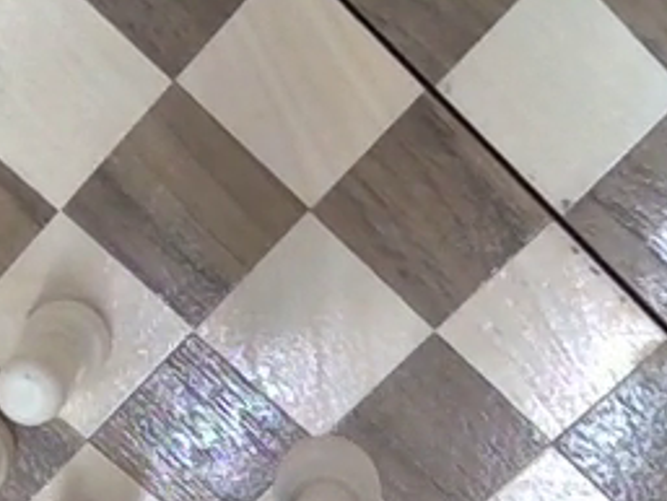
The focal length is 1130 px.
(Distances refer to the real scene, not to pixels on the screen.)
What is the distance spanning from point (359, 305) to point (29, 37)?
0.070 m

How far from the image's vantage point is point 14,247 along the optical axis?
19.6 centimetres

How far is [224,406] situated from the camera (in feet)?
0.665

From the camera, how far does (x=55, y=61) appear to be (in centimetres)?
18.8

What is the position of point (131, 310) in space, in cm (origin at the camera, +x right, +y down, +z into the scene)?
(-3.6, 1.1, 19.8)

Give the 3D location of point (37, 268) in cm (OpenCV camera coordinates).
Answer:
(-5.2, 0.4, 19.7)

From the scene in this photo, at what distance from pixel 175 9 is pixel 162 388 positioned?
0.065 m

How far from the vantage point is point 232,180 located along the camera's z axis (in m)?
0.193

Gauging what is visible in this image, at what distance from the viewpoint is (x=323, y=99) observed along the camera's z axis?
0.189 meters

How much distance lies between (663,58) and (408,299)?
0.057 m

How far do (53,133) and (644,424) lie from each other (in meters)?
0.116

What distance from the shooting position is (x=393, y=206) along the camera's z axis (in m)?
0.193

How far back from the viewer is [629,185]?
0.628 ft

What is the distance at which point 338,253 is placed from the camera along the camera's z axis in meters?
0.195

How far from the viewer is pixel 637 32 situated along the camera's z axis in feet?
0.610

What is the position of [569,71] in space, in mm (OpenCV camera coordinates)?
(38, -29, 187)
